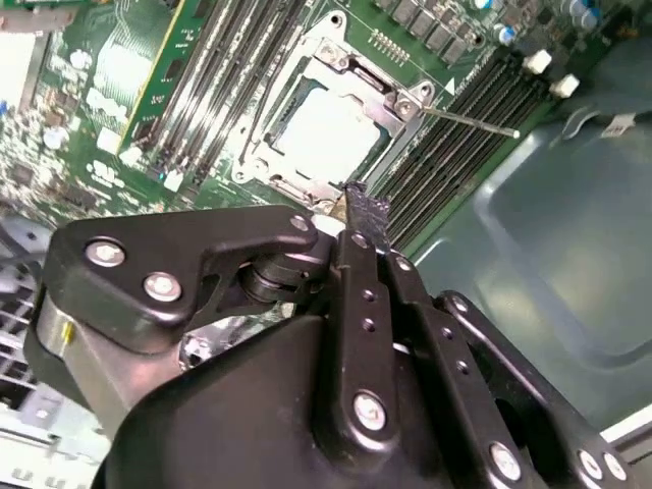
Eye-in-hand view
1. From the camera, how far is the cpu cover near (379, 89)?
20.0 cm
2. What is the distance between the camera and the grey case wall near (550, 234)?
18.1 cm
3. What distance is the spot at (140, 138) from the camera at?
19.6 cm
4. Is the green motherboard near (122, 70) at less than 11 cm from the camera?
No
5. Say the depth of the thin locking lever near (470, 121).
20.9 cm
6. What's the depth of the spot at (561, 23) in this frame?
19.0 cm
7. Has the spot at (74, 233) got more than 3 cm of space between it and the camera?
Yes
